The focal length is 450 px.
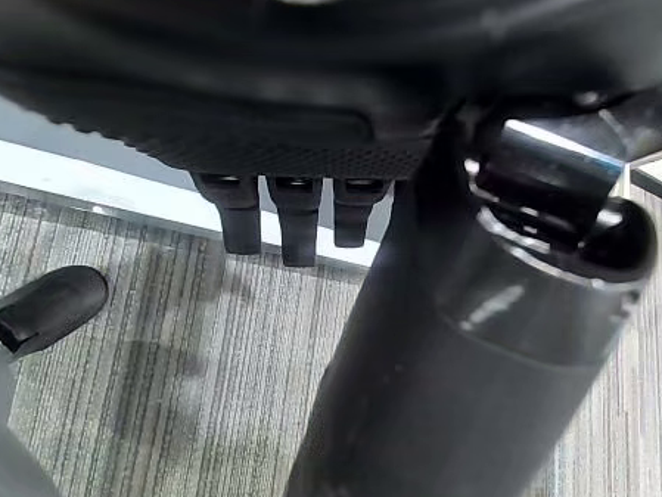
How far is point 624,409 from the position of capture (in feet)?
3.01

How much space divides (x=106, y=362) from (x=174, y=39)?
561 mm

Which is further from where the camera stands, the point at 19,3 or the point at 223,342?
the point at 223,342

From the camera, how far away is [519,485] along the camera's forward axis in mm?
70

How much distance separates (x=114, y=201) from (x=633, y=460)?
1.08m

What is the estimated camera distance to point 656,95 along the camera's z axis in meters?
0.06

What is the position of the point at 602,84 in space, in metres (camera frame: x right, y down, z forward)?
(0.034, -0.020, 0.055)

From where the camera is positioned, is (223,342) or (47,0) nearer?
(47,0)

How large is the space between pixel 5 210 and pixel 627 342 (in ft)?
3.72

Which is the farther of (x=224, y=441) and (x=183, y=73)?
(x=224, y=441)

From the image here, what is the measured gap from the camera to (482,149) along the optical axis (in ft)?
0.19

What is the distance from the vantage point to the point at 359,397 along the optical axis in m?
0.07

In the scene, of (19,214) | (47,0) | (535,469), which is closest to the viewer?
(47,0)

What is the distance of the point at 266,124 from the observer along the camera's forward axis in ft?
0.21

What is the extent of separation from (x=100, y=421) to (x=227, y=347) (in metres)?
0.16

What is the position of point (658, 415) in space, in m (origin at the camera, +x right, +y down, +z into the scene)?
(0.729, 0.371, 0.965)

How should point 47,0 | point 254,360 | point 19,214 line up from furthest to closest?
point 254,360 > point 19,214 > point 47,0

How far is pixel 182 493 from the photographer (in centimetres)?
54.7

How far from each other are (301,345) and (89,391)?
0.856 ft

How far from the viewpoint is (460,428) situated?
6.4 cm

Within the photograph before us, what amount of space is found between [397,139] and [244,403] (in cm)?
57.8

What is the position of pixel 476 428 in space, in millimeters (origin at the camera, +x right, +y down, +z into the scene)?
(21, 26, 64)

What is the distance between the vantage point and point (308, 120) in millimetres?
62
